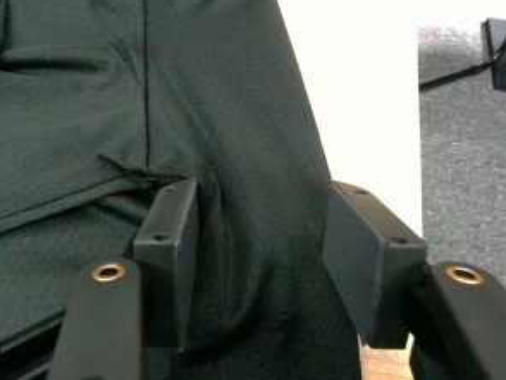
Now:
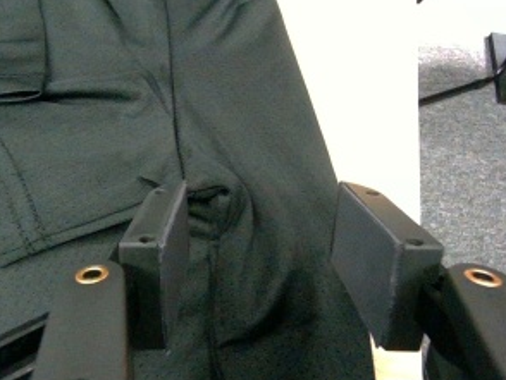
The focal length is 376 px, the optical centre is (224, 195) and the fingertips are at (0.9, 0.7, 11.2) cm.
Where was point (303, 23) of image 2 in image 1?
out of view
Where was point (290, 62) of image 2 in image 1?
[278, 30]
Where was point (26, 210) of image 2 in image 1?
out of view
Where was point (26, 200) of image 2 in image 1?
out of view
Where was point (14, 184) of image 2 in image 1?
out of view
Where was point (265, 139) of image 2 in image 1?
[245, 114]
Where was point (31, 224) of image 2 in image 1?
out of view
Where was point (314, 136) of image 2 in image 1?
[302, 111]
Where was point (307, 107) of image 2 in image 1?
[295, 79]
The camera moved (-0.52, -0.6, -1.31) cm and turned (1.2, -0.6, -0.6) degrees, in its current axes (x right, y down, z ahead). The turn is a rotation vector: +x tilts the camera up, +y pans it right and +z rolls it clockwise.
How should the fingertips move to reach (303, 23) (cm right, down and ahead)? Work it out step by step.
Same point in image 1: out of view, so can't triangulate
Estimated depth ≈ 19.5 cm
Right of the camera = (x - centre x) · depth / focal length = (303 - 224) · 19.5 / 376 = 4.1 cm
Down from the camera = (y - centre y) · depth / focal length = (23 - 195) · 19.5 / 376 = -8.9 cm
Offset = (right, down, depth) - fingertips = (4.1, -8.9, 19.5) - (0.9, 0.7, 11.2) = (3.2, -9.6, 8.3) cm
Between the fingers? no
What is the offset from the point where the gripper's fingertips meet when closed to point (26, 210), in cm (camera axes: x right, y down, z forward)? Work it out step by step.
Same point in image 1: out of view, so can't triangulate
Estimated depth ≈ 13.7 cm
Right of the camera = (x - centre x) · depth / focal length = (26 - 224) · 13.7 / 376 = -7.2 cm
Down from the camera = (y - centre y) · depth / focal length = (210 - 195) · 13.7 / 376 = 0.5 cm
Offset = (right, down, depth) - fingertips = (-7.2, 0.5, 13.7) - (0.9, 0.7, 11.2) = (-8.1, -0.2, 2.5) cm
Between the fingers? no
